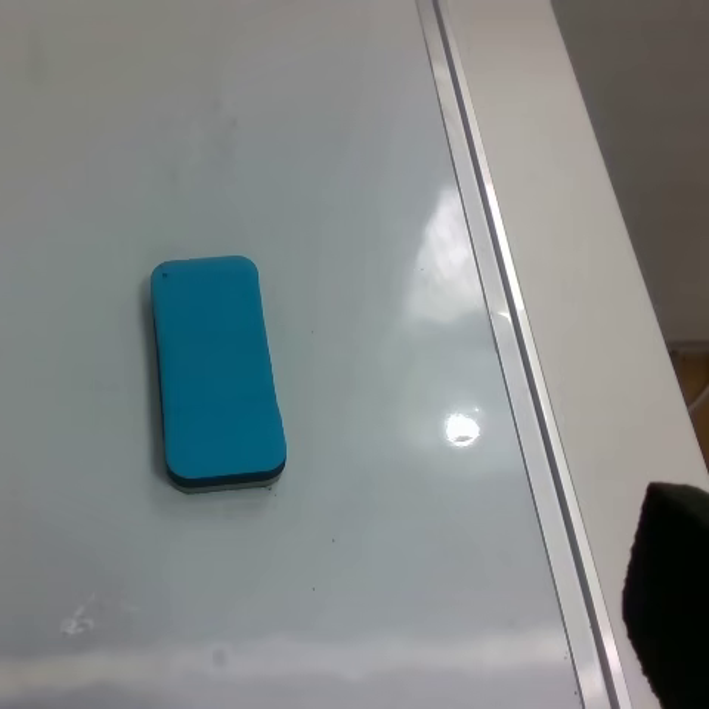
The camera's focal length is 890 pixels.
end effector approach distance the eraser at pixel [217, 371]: 295 millimeters
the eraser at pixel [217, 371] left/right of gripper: Left
